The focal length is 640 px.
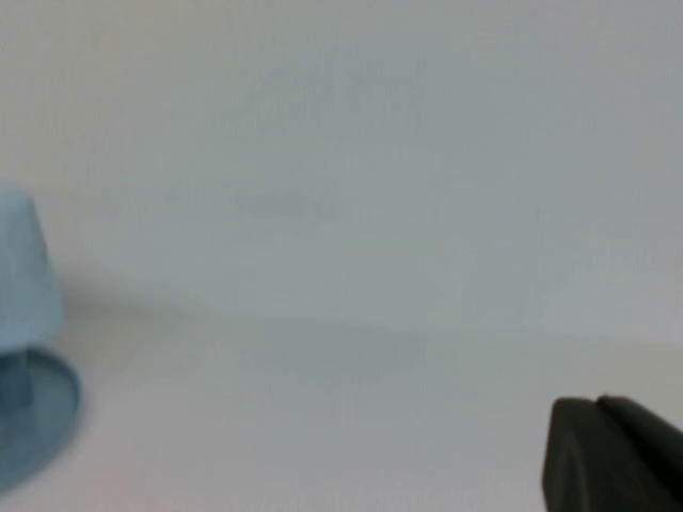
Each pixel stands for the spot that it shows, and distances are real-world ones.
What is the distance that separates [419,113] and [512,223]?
13.4cm

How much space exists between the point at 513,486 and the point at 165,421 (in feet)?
0.917

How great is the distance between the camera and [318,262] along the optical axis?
0.618 m

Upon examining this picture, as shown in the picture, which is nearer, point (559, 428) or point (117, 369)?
point (559, 428)

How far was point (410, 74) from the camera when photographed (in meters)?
0.544

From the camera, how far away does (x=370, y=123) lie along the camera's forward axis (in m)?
0.563

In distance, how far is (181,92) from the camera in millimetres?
560

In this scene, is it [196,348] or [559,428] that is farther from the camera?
[196,348]

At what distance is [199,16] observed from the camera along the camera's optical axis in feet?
1.752

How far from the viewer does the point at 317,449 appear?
51.2 centimetres

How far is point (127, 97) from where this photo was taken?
0.564 metres

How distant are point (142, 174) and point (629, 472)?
21.95 inches

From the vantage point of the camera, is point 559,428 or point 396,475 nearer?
point 559,428

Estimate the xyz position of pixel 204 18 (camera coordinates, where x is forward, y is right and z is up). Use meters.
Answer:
(0.535, -0.106, 0.202)

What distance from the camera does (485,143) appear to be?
56.5 cm

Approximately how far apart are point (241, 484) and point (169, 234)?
25.1 cm

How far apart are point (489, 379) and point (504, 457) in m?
0.103

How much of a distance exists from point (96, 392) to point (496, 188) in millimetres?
394

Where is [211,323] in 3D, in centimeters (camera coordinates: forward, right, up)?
(65.8, -12.3, -6.2)

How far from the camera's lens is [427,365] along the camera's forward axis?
2.042 ft

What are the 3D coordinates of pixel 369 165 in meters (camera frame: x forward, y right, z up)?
(0.578, 0.033, 0.088)
